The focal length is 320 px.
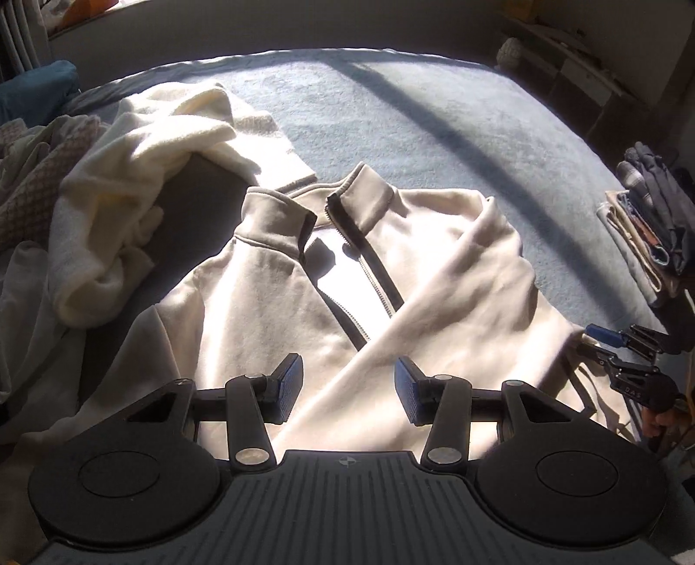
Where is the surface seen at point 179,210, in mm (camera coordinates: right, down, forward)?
(-216, -97, 369)

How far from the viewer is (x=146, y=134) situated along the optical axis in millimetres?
301

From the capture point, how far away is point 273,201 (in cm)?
32.3

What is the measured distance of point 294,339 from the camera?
0.299 meters

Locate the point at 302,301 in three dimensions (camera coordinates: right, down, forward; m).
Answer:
(-0.045, 0.014, 0.310)

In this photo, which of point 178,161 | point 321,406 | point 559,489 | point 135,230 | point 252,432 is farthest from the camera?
point 178,161

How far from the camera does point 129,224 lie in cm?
30.6

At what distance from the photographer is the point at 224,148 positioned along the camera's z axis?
416 millimetres

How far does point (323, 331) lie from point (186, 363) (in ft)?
0.438

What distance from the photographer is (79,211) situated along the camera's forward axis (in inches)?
10.14

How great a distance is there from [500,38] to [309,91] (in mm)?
1400

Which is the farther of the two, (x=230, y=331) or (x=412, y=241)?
(x=412, y=241)

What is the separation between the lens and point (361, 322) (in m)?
0.324

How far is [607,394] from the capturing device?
0.305m

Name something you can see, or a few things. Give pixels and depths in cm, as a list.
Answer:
- cream zip-neck jacket (269, 304): 29.9 cm
- blue-grey blanket (435, 121): 55.2 cm
- crumpled white fleece (143, 174): 30.7 cm

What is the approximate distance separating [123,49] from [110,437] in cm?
131.7

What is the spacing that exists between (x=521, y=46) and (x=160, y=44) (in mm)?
1287
